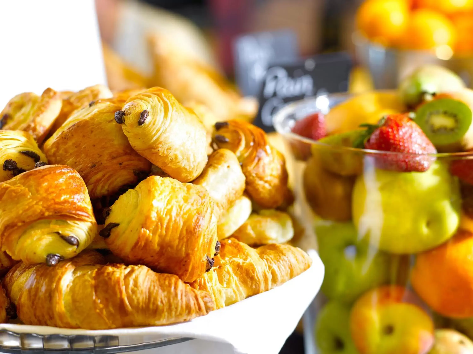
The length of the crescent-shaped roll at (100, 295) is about eleven centimetres.
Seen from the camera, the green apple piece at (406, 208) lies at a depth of forty-seven centimetres.
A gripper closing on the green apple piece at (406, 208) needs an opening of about seven centimetres.
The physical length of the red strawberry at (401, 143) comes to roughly five centimetres.
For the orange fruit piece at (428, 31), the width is six centimetres.
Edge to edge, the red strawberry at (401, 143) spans four centimetres.
